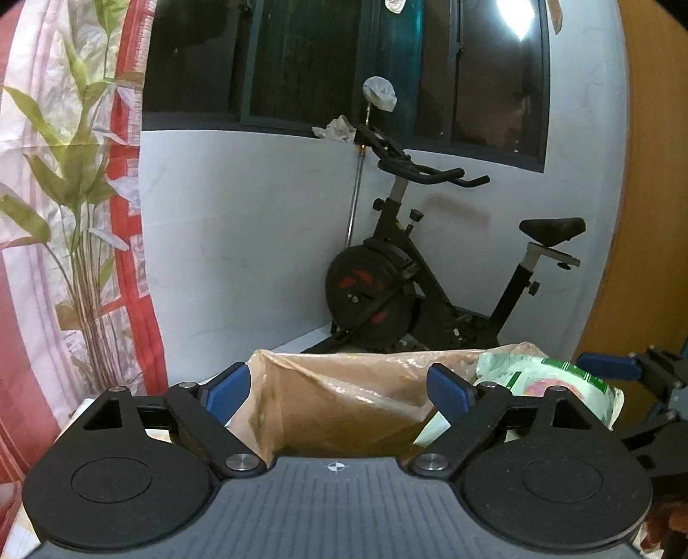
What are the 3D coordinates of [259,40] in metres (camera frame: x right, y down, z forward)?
(-0.330, -1.082, 1.047)

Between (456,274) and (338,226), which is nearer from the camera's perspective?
(456,274)

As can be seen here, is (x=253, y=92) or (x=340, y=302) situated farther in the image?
(x=340, y=302)

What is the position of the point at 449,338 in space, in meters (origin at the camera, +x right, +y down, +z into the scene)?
(0.426, 0.175, 1.150)

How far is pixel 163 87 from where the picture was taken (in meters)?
0.856

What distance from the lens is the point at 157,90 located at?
0.845 meters

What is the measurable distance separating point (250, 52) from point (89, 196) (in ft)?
3.254

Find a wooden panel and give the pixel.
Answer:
(645,215)

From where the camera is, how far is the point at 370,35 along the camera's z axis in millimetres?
1388

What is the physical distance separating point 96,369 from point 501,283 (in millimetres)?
1394

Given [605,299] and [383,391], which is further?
[605,299]

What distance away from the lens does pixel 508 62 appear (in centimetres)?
102.1

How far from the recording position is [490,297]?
1.275m

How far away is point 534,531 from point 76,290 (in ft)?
2.054

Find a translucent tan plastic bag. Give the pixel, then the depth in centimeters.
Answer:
(344,396), 29.2 centimeters

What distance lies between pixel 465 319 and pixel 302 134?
1.037 metres

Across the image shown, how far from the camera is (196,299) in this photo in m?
1.095

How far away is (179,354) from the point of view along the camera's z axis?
3.585 feet

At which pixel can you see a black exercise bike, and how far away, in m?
(413, 284), 1.261 m

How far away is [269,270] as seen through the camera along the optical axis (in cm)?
133.0
